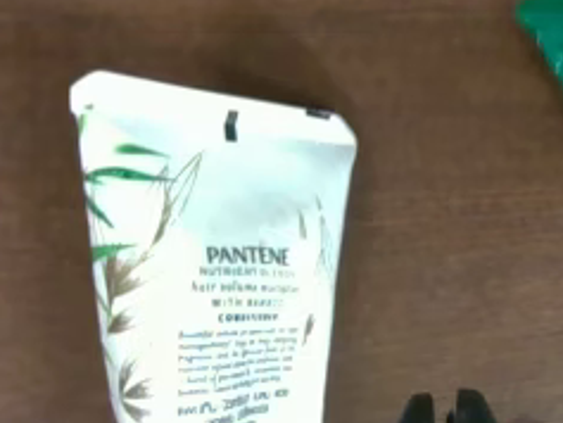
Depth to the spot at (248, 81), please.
Approx. 0.222 m
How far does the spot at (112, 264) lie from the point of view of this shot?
Approx. 0.178 m
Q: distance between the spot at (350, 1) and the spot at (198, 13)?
Approx. 0.043 m
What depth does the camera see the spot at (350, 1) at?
Approx. 0.224 m
